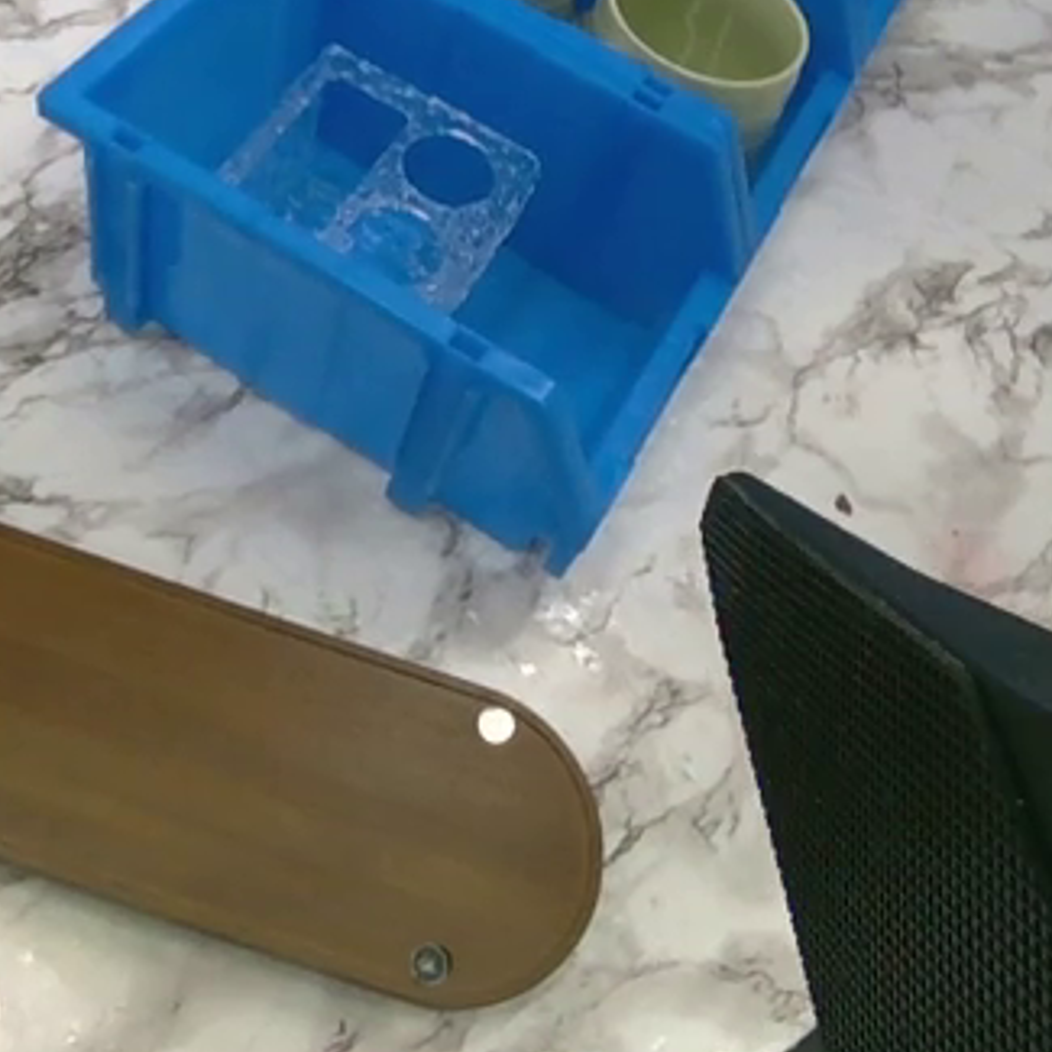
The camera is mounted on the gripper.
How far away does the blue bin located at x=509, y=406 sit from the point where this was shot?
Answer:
Its depth is about 41 centimeters.
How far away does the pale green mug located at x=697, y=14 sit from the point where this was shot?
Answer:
Its depth is about 60 centimeters.
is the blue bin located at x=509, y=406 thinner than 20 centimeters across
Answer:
nope
